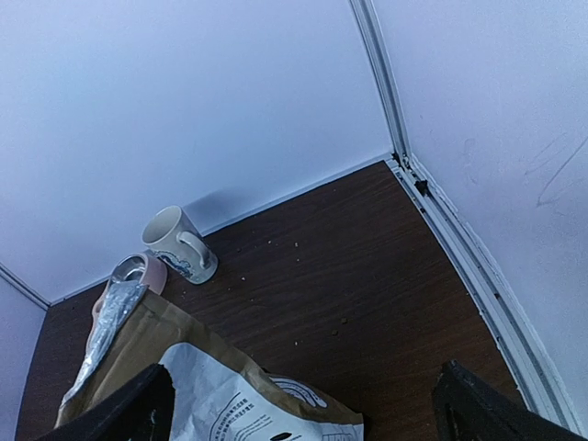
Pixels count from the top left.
Q1. depth from camera for the spot at pixel (x=345, y=68)
No need to be exact. Don't use digits.
A1. five hundred twenty millimetres

Q2. depth from camera for the spot at pixel (x=314, y=351)
No need to be exact. Don't use digits.
A2. four hundred two millimetres

Q3. depth from camera for the spot at pixel (x=277, y=62)
No need to be exact. Don't use digits.
A3. four hundred ninety-nine millimetres

Q4. depth from camera for the spot at pixel (x=63, y=82)
No need to be exact. Don't use digits.
A4. four hundred thirty-six millimetres

